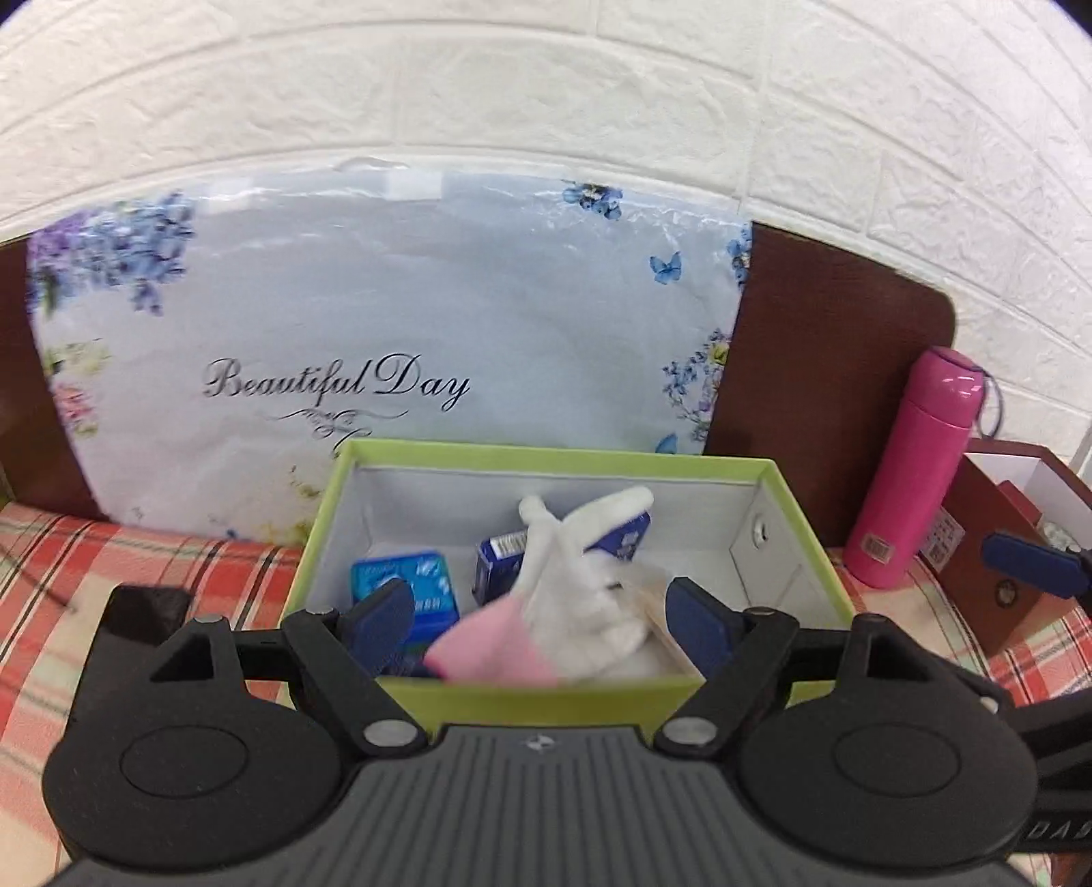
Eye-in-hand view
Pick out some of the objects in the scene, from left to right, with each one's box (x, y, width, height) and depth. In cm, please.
- floral plastic sheet: [28, 169, 722, 374]; 25.5 cm
- green and white box: [285, 439, 568, 292]; 34.5 cm
- blue packet: [350, 551, 109, 123]; 26.2 cm
- blue packet: [472, 512, 179, 93]; 27.3 cm
- dark brown board: [705, 224, 250, 322]; 28.9 cm
- pink thermos bottle: [844, 347, 141, 241]; 26.9 cm

